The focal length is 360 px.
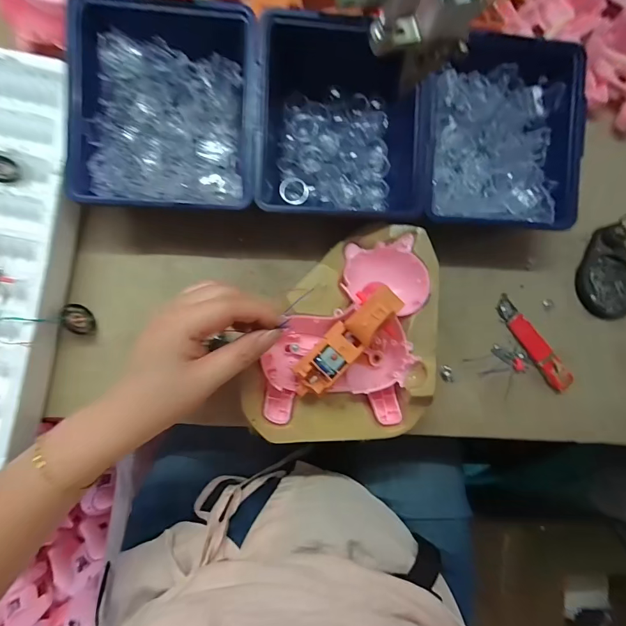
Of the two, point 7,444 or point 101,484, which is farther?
point 101,484

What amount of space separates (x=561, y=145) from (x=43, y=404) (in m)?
0.513

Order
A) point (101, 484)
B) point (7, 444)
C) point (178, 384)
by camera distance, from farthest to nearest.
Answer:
point (101, 484)
point (7, 444)
point (178, 384)

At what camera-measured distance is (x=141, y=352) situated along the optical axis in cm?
21.1

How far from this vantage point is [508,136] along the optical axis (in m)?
0.343

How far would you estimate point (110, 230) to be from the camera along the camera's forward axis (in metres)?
0.329

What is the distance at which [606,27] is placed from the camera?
0.366 meters

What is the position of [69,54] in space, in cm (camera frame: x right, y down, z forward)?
(-18.7, -19.8, 27.3)

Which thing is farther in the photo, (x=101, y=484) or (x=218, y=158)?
(x=101, y=484)

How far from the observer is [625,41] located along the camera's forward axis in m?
0.377

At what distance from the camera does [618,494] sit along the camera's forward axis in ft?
2.104

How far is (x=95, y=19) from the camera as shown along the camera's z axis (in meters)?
0.281

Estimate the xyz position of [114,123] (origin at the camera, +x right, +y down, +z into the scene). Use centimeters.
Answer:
(-16.6, -15.8, 29.7)

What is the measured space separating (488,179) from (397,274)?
144 millimetres

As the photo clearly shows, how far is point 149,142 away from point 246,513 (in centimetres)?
34.6

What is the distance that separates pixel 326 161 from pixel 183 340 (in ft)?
0.757

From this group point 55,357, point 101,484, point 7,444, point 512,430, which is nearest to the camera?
point 7,444

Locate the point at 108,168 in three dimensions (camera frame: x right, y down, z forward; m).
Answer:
(-0.168, -0.119, 0.292)

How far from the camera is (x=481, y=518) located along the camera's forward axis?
0.796 m

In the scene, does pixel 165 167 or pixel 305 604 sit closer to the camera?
pixel 305 604

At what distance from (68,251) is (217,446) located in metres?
0.252

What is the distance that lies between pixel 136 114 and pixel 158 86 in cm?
3.5

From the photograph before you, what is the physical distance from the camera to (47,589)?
0.632m
